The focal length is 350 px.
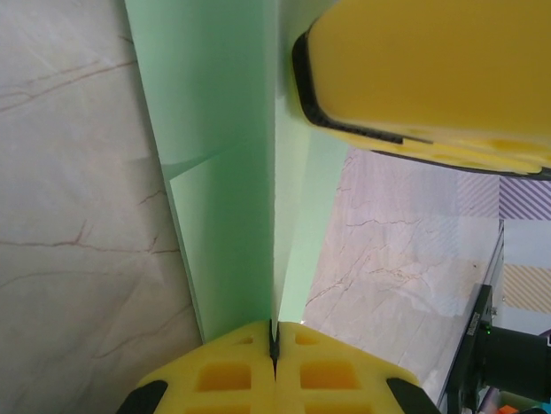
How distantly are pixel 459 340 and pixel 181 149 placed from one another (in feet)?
1.194

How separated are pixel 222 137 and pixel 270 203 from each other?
2.3 cm

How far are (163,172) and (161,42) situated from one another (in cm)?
2.6

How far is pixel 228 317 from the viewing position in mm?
89

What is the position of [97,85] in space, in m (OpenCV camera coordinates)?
(-0.032, -0.022, 0.062)

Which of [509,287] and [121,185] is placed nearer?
[121,185]

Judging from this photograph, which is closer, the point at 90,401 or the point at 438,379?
the point at 90,401

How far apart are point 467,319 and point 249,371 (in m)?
0.381

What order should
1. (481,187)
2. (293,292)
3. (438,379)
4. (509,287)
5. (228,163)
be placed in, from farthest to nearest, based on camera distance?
(509,287) → (481,187) → (438,379) → (293,292) → (228,163)

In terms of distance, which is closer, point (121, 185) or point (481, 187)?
point (121, 185)

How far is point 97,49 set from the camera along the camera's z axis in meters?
0.061

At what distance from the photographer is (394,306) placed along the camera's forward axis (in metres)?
0.190

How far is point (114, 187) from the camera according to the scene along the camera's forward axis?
0.065 metres

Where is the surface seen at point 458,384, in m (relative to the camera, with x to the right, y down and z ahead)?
(0.160, 0.155, 0.302)

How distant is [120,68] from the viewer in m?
0.065

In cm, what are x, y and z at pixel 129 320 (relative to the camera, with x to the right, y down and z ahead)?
(-2.9, 2.3, 6.8)

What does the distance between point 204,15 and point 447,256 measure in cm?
27.5

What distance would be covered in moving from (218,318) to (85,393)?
3.2 centimetres

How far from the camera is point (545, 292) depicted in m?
0.607

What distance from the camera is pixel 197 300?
8.1 centimetres

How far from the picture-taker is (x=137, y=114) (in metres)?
0.068

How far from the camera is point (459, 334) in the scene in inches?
13.38

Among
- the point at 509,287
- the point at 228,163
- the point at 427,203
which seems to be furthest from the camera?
the point at 509,287
